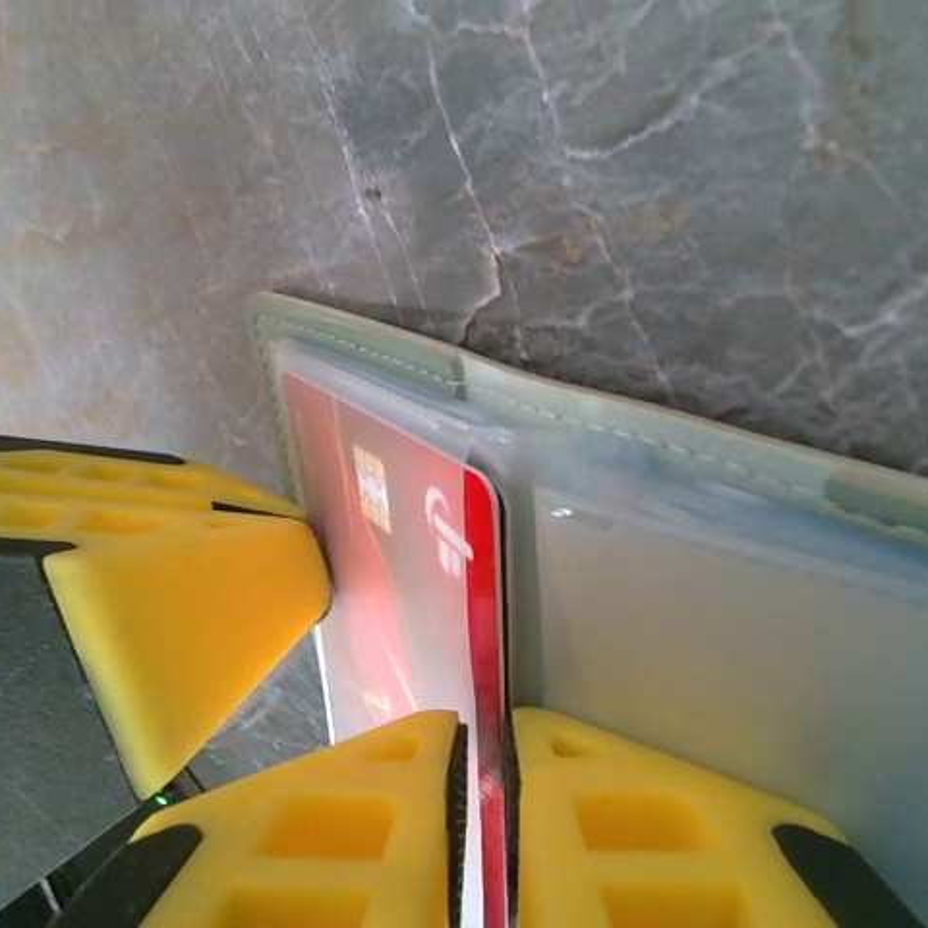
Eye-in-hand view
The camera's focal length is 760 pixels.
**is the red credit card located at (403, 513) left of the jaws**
Yes

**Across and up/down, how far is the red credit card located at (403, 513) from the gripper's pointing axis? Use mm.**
left: 11 / up: 21

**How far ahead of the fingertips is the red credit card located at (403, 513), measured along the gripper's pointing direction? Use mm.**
20

